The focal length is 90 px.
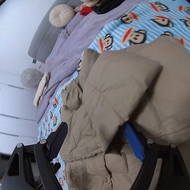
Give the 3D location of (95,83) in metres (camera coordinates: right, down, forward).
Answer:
(0.001, -0.025, 0.195)

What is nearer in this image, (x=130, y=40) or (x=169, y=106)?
(x=169, y=106)

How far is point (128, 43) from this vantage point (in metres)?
0.216

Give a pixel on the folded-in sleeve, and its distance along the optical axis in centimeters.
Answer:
(134,87), 11.6 centimeters

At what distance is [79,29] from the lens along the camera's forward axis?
1.895ft

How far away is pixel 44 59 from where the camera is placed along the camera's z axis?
1435mm

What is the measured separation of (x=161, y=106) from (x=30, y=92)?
242.4 centimetres

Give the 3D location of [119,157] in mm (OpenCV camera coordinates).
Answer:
(54, 132, 153)

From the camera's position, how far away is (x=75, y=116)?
29.5cm

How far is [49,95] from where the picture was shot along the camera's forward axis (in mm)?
711

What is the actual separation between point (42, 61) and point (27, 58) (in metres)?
0.574

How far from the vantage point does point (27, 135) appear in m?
1.288

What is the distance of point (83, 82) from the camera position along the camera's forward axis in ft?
0.855

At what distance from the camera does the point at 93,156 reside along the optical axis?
20.6 cm

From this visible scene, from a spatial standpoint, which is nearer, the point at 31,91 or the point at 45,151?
the point at 45,151

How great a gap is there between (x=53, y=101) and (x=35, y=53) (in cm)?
141.0

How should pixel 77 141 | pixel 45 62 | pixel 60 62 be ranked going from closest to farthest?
pixel 77 141
pixel 60 62
pixel 45 62

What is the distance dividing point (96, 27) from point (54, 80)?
47.0cm
